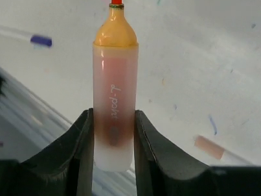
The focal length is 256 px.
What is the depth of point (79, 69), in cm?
35.1
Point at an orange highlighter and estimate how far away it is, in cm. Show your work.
Position in the image: (114, 70)
Edge pixels: (93, 81), (136, 81)
Size in the image = 136 − 93 = 43 px
True size ≈ 2.2 cm
Distance from the camera = focal length × true size ÷ size in the image = 256 × 2.2 ÷ 43 = 13.1 cm
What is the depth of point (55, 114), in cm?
40.2
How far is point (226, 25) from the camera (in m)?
0.244
